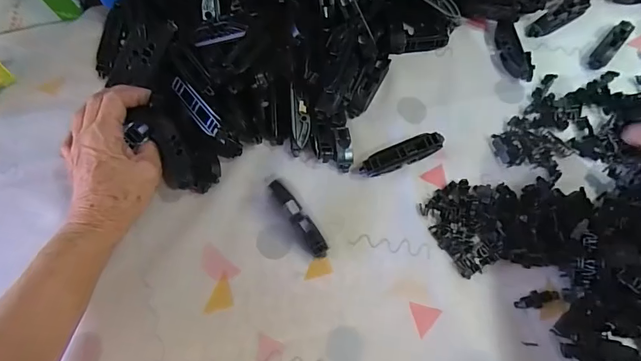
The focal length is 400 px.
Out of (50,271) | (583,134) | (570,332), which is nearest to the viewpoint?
(50,271)

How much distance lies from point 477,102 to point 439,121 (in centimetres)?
4.7

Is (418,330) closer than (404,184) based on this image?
Yes

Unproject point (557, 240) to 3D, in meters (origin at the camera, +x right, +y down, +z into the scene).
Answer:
(0.202, 0.051, 0.342)

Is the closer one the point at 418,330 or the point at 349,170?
the point at 418,330

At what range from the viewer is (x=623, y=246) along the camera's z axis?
328 millimetres

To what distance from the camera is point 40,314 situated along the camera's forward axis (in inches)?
10.73

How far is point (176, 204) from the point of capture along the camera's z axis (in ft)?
1.228

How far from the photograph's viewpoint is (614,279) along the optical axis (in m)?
0.326

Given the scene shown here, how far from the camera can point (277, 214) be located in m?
0.363

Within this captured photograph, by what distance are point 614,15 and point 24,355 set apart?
2.094 feet

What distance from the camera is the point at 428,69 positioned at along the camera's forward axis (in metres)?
0.431

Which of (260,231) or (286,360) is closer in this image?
(286,360)

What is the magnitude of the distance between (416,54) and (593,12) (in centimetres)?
21.4

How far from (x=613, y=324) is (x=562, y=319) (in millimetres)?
37

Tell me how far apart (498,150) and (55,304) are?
39.2cm

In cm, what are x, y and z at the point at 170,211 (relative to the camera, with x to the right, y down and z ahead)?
(-13.9, 2.8, 37.2)

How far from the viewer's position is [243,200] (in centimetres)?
37.5

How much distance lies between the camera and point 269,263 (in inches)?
13.90

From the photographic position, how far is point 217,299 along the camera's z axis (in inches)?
13.46

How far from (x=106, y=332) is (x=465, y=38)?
1.484 ft

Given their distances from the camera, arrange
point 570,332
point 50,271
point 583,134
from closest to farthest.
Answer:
point 50,271 < point 570,332 < point 583,134

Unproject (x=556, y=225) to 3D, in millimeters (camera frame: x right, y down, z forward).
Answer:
(201, 38, 343)
